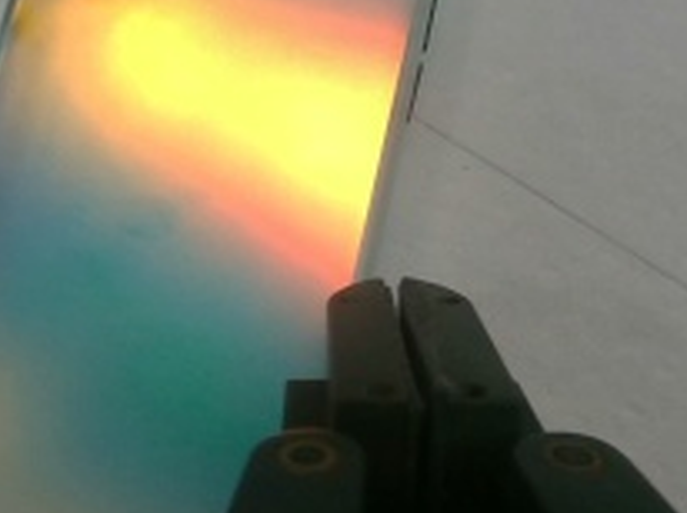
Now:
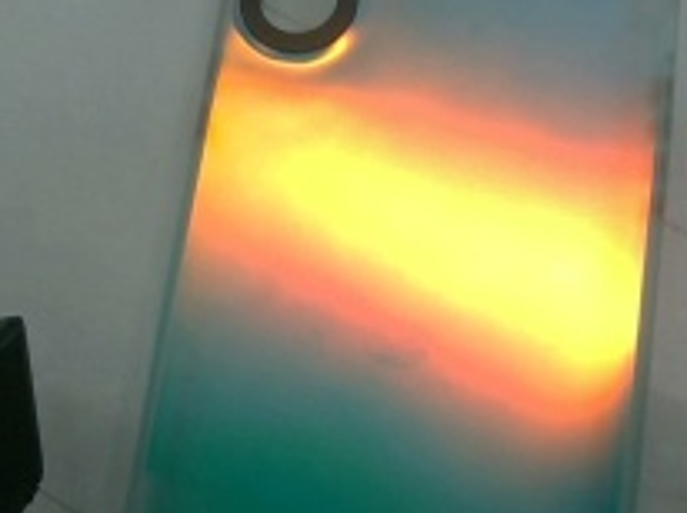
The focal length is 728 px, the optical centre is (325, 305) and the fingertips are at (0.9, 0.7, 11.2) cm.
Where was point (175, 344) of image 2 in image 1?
out of view
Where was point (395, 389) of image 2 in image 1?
[140, 259]
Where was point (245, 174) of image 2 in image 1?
[38, 66]
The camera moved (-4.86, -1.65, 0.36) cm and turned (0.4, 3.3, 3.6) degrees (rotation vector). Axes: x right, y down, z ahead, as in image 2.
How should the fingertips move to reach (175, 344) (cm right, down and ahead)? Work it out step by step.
Match in image 1: out of view, so can't triangulate
Depth: about 12.3 cm
Right of the camera = (x - centre x) * depth / focal length = (175 - 325) * 12.3 / 728 = -2.5 cm
Down from the camera = (y - centre y) * depth / focal length = (344 - 305) * 12.3 / 728 = 0.7 cm
From the fingertips = (right, down, depth) - fingertips = (-2.5, 0.7, 12.3) - (0.9, 0.7, 11.2) = (-3.4, 0.0, 1.1) cm
Would the fingertips close on that exact spot? maybe
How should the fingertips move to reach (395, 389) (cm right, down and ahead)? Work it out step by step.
Match in image 1: (140, 259)
Lens distortion: small
With the camera's turn undone = (140, 259) rotated by (-0.4, -3.3, -3.6) degrees = (92, 277)
Parallax in x = 92 - 395 = -303 px
Pixels from centre = 92 - 325 = -233 px
Depth = (focal length * move right - pixels from centre * move ahead) / parallax = (728 * (-4.86) - (-233) * 0.36) / (-303) = (-3538.08 - (-83.88)) / (-303) = -3454.2 / (-303) = 11.4 cm
Right of the camera = (x - centre x) * depth / focal length = (395 - 325) * 11.4 / 728 = 1.1 cm
Down from the camera = (y - centre y) * depth / focal length = (389 - 305) * 11.4 / 728 = 1.3 cm
From the fingertips = (right, down, depth) - fingertips = (1.1, 1.3, 11.4) - (0.9, 0.7, 11.2) = (0.2, 0.6, 0.2) cm
Would the fingertips close on that exact spot? yes
